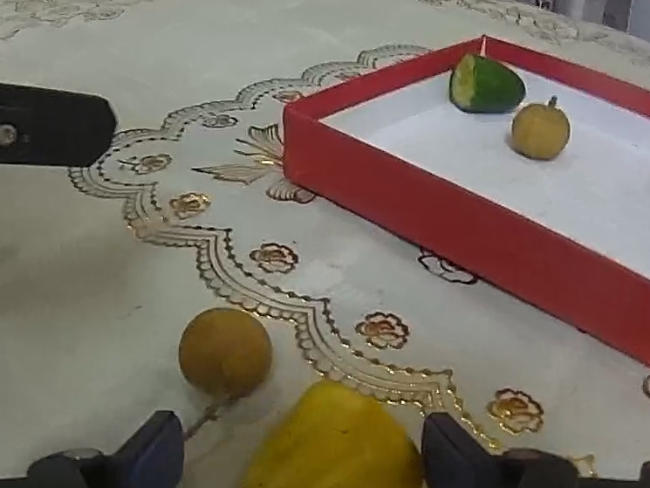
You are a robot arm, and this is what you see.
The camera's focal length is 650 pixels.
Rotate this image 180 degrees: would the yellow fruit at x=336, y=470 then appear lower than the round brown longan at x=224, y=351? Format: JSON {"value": "no"}
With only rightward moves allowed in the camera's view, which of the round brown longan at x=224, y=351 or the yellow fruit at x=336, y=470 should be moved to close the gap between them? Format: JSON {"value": "the round brown longan"}
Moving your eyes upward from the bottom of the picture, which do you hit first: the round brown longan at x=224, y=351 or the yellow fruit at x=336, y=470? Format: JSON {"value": "the yellow fruit"}
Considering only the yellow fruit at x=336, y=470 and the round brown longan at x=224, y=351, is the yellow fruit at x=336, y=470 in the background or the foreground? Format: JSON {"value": "the foreground"}
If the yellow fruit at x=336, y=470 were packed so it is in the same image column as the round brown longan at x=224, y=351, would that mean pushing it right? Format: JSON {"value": "no"}
